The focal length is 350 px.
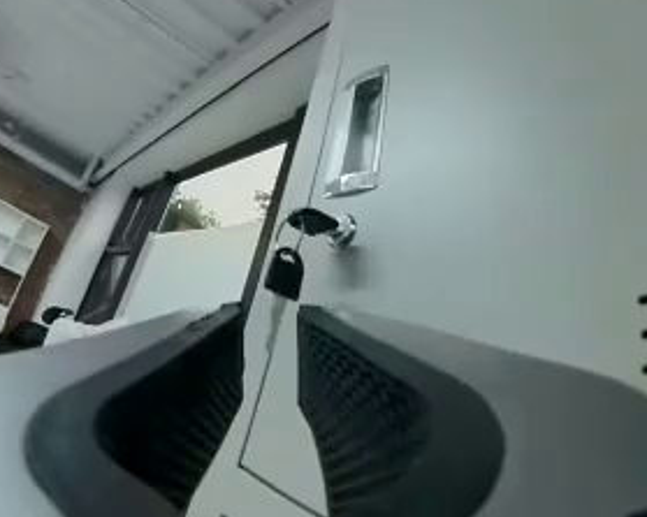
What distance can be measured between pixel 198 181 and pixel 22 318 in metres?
3.02

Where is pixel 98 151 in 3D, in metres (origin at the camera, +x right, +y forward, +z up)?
(-2.666, 3.501, 1.129)

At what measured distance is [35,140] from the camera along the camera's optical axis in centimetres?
326.0

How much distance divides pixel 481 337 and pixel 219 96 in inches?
83.39

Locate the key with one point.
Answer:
(300, 232)

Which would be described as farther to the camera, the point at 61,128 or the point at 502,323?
the point at 61,128

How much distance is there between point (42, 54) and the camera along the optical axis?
1926 millimetres

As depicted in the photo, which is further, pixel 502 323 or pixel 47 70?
pixel 47 70

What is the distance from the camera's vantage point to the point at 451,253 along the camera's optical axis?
164 millimetres

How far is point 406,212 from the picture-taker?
18.7 centimetres

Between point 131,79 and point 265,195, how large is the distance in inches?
59.92

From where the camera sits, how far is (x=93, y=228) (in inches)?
131.03

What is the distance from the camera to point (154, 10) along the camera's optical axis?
1475 mm

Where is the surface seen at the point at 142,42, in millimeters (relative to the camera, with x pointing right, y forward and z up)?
(-1147, 1732, 1316)

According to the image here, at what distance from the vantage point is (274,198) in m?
1.53

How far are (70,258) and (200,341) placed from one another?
166.59 inches

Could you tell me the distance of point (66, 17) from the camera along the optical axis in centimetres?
154.2

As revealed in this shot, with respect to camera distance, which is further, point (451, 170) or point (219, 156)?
point (219, 156)
